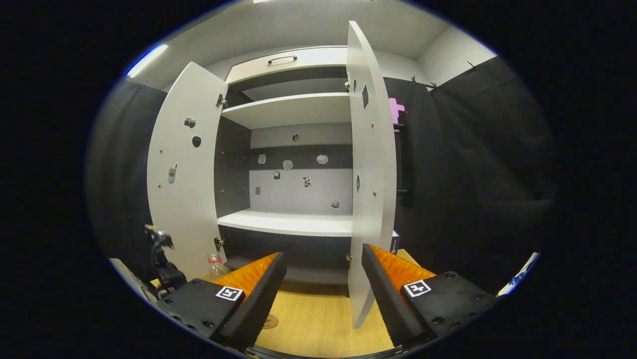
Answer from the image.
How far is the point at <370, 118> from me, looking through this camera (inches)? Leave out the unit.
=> 8.5
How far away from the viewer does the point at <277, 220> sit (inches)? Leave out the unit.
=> 22.6
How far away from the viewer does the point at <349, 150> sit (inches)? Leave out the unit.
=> 27.3
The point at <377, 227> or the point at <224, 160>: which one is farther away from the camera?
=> point at <224, 160>
